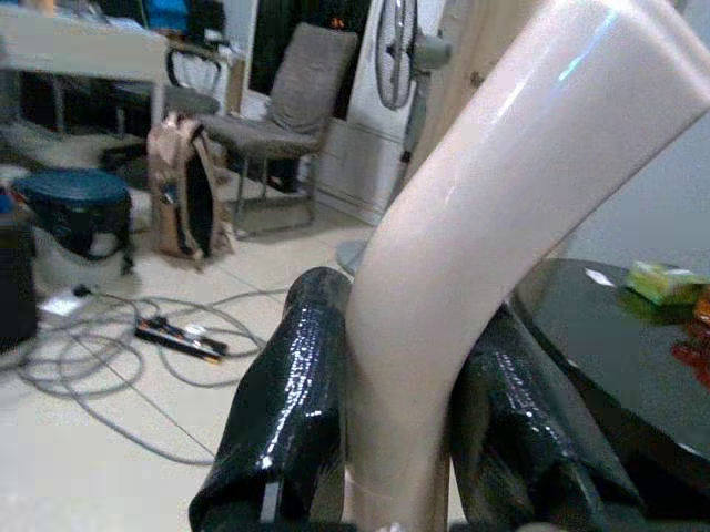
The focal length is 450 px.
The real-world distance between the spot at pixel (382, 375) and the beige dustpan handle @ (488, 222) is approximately 2.7 centimetres.
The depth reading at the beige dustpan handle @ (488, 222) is 6.0 centimetres.
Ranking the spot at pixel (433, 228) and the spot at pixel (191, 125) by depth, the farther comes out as the spot at pixel (191, 125).
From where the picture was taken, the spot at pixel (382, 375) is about 6.7 centimetres away.
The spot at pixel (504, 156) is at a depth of 5.9 centimetres.
